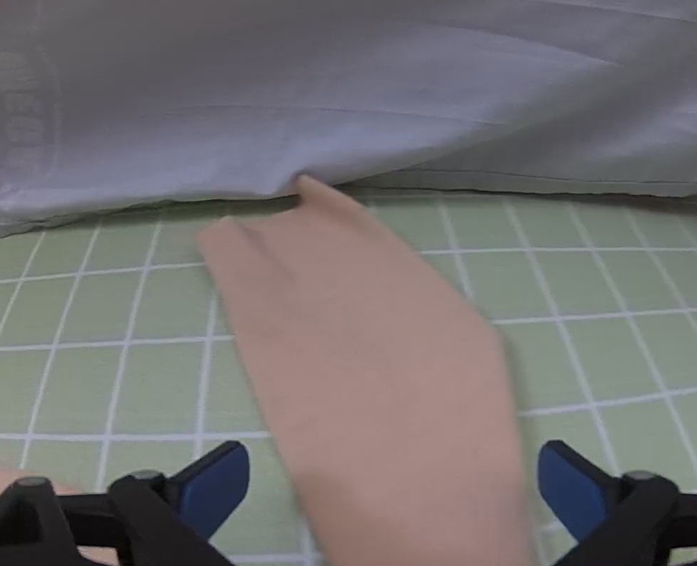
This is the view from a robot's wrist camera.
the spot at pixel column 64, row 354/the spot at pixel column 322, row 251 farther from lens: The spot at pixel column 322, row 251.
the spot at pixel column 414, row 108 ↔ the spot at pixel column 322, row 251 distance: 3.3 inches.
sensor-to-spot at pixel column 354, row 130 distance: 10.1 inches.
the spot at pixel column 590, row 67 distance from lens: 8.7 inches.
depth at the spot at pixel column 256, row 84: 9.8 inches.
